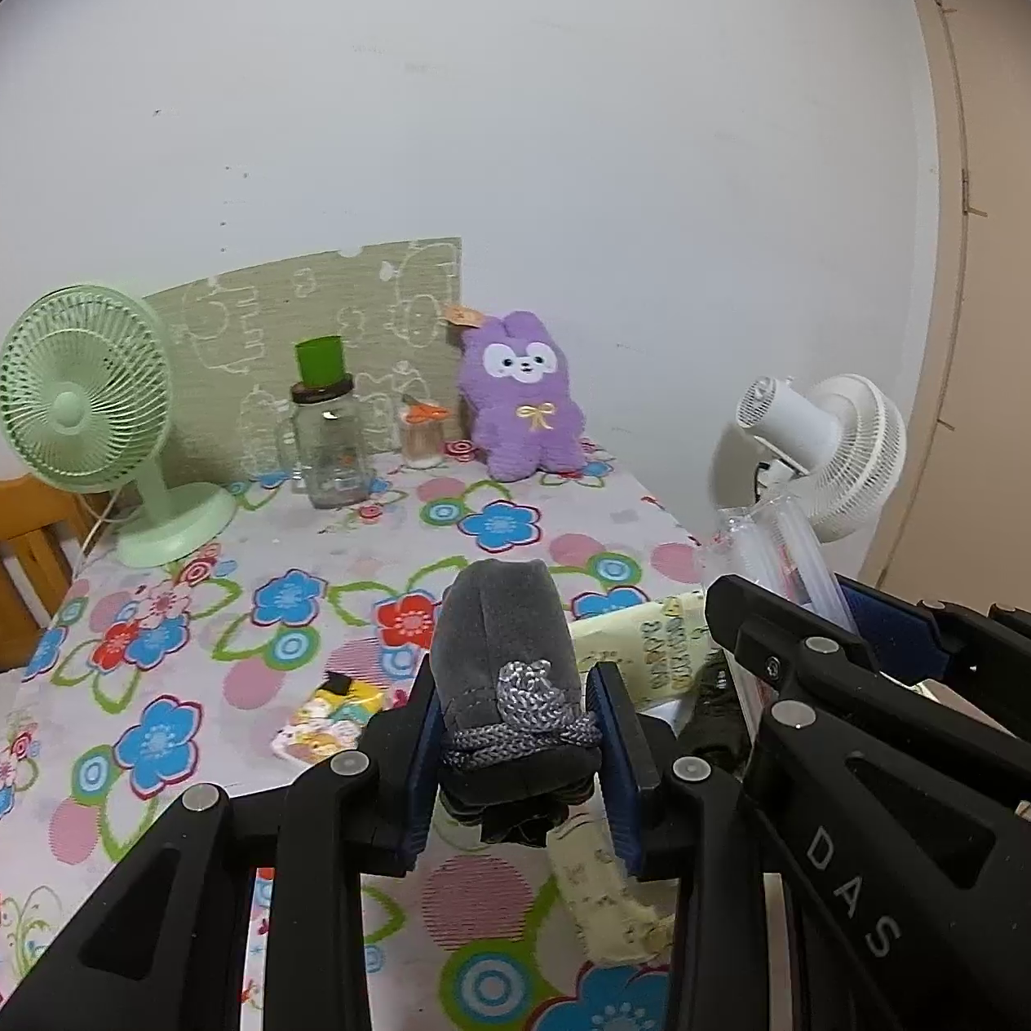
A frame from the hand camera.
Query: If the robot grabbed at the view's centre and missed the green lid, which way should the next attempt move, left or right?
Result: left
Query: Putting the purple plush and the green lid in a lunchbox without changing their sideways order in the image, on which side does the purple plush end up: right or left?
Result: right
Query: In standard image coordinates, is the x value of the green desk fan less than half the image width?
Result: yes
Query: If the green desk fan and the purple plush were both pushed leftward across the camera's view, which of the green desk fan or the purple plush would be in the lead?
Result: the green desk fan
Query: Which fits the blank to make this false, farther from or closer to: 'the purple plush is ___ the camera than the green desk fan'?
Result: closer to
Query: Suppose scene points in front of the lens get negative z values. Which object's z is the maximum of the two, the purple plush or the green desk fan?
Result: the green desk fan
